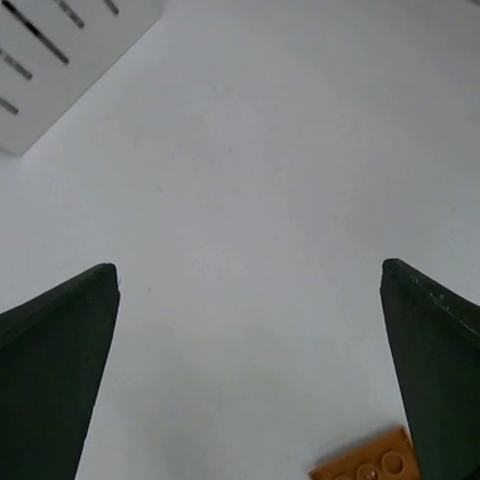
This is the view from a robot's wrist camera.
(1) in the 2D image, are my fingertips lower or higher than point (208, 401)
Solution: higher
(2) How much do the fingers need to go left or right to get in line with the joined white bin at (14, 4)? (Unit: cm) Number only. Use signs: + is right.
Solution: -18.2
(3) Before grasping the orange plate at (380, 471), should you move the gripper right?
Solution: yes
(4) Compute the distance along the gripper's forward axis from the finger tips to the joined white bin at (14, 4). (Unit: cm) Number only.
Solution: 27.4
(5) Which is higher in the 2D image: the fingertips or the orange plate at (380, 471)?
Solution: the fingertips
